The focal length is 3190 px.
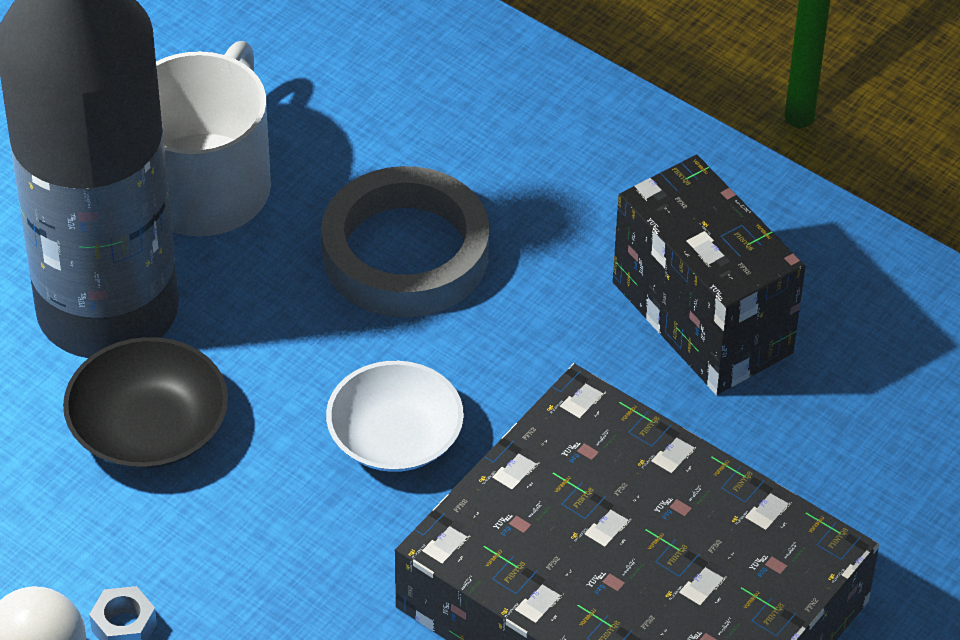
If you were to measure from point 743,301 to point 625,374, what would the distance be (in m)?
0.104

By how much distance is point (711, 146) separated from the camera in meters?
2.051

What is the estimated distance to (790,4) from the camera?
3040mm

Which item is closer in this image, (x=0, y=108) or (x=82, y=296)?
(x=82, y=296)

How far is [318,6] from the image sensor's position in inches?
83.80

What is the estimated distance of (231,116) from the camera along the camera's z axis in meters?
2.029

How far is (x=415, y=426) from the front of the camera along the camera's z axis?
1898 millimetres

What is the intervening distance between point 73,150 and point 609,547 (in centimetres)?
37.4

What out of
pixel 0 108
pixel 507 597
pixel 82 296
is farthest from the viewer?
pixel 0 108

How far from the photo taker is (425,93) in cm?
207.8

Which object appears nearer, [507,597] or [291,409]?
[507,597]

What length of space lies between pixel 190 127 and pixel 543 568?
43.8 centimetres

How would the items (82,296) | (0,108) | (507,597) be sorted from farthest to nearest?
(0,108) → (82,296) → (507,597)

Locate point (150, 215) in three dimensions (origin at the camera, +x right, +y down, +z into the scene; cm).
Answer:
(-19.2, -6.1, 186.0)

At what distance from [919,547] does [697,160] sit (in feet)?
0.892

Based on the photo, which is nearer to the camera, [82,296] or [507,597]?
[507,597]

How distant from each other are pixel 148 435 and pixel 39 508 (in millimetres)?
79

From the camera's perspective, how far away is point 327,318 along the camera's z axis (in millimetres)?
1956

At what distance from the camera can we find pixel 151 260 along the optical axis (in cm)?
188.7

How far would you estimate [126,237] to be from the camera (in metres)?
1.856

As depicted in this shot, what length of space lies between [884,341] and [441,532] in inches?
13.15

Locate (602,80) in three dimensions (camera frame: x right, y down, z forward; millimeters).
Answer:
(80, -157, 2088)

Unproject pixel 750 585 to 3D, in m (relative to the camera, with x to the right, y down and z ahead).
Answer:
(0.150, 0.147, 1.762)
